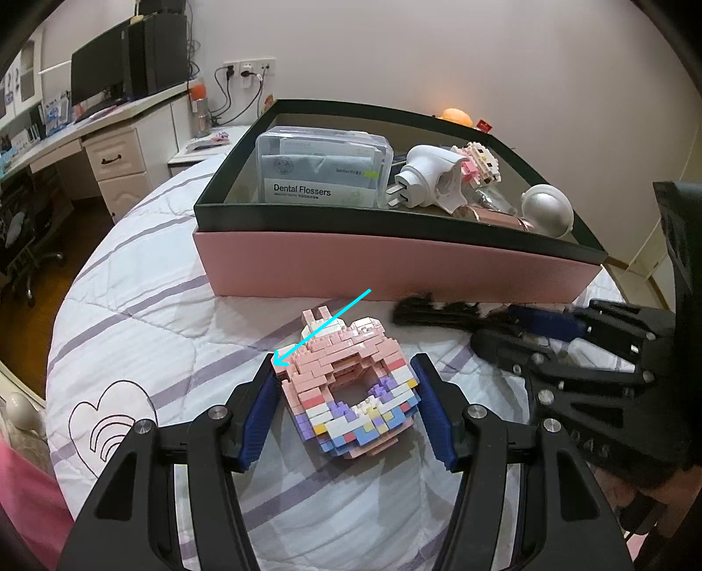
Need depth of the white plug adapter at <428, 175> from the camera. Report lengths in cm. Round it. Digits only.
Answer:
19
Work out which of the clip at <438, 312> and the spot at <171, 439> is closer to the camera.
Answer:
spot at <171, 439>
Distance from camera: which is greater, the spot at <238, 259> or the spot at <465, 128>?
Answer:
spot at <465, 128>
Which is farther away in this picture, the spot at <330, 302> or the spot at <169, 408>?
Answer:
spot at <330, 302>
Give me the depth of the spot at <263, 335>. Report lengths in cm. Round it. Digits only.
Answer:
13
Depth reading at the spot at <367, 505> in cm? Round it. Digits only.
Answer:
8
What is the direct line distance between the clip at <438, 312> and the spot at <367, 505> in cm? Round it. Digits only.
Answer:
11
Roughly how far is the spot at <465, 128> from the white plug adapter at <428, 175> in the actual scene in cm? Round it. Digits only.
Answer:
17
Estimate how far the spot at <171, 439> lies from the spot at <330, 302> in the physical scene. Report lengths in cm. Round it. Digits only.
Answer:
11
